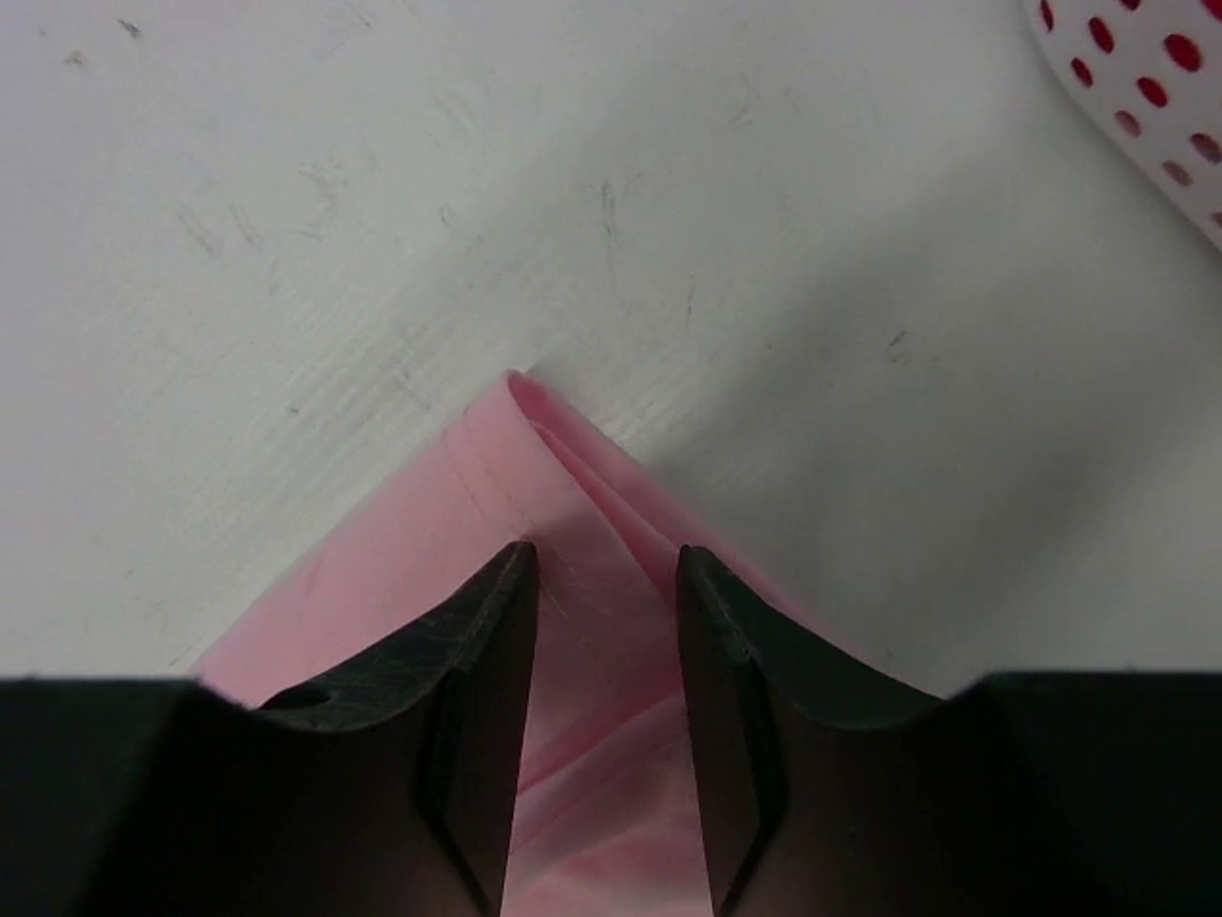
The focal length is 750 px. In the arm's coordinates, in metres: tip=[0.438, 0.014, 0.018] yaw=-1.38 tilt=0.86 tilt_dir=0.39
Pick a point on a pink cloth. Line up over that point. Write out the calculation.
Pink cloth: pixel (524, 469)
Where the gripper would land: (592, 550)
Gap right in the picture ~ -0.014 m
Gap up in the picture ~ 0.016 m
Picture right, in the arm's axes = (cos(yaw), sin(yaw)) = (cos(-1.38), sin(-1.38)) = (0.190, -0.982)
Picture up, in the arm's axes = (-sin(yaw), cos(yaw)) = (0.982, 0.190)
Move = gap right * picture right + gap up * picture up = -0.014 * (0.190, -0.982) + 0.016 * (0.982, 0.190) = (0.013, 0.017) m
Goal = tip + move = (0.438, 0.014) + (0.013, 0.017) = (0.451, 0.031) m
Length of the move = sqrt(0.013**2 + 0.017**2) = 0.021 m
Lined up to begin with (within 0.02 m)? 0.021 >= 0.02, so no
